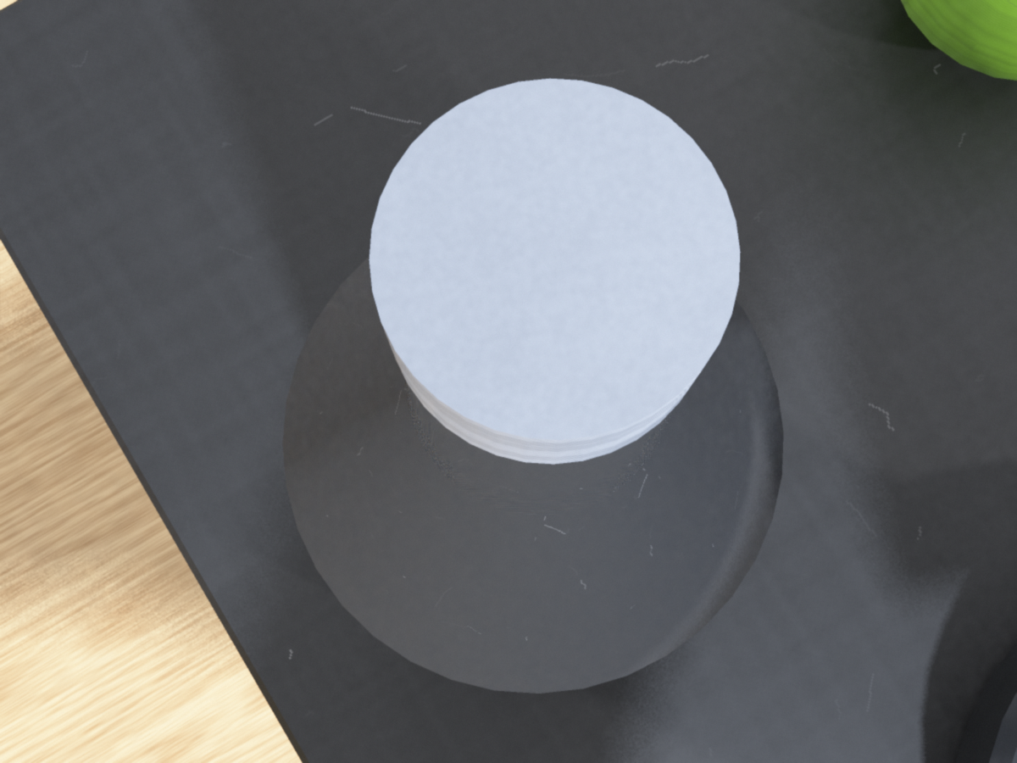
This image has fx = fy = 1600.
Operator: At what distance from the camera does the surface at <328, 264> appear?
Robot: 17.3 inches
Operator: Distance from camera to the bottle @ <541, 358>: does it exceed 10 inches? True or false?
Robot: False
Operator: Is the surface at <529, 466> in front of the surface at <51, 667>, as seen from the camera? True or false?
Robot: True
Operator: From the camera's point of view, is the surface at <343, 658> or the surface at <483, 100> farther away?
Robot: The surface at <343, 658>
Operator: need distance the bottle @ <541, 358> to the surface at <529, 466>
Robot: 1.0 inches
Operator: How much is the distance from the surface at <343, 658> to the surface at <328, 264>?
Robot: 4.2 inches
